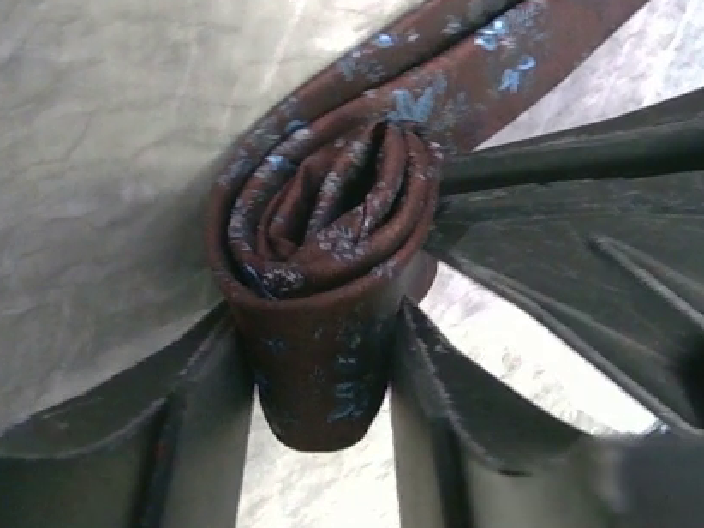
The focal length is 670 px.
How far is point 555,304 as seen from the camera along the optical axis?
148mm

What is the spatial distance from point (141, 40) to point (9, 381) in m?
0.068

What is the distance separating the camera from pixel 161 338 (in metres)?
0.147

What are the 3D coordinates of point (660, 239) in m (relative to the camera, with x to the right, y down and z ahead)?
(0.061, -0.005, 0.132)

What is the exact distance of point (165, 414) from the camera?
82 millimetres

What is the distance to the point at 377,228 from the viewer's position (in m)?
0.125

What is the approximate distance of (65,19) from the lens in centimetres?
10.8

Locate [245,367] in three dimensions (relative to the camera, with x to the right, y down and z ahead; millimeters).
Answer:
(-20, 20, 131)

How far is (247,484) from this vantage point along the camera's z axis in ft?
0.611

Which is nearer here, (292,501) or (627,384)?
(627,384)

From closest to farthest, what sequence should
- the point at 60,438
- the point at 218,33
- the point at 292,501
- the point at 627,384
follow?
the point at 60,438
the point at 218,33
the point at 627,384
the point at 292,501

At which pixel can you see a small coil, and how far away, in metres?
[324, 213], 0.131 metres

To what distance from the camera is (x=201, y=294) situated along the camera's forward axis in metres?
0.150

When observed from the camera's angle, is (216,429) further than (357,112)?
No

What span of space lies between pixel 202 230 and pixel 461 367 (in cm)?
6.9

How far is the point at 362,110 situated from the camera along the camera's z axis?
15.3 cm

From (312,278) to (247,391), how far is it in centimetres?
3.1

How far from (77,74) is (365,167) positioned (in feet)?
0.194
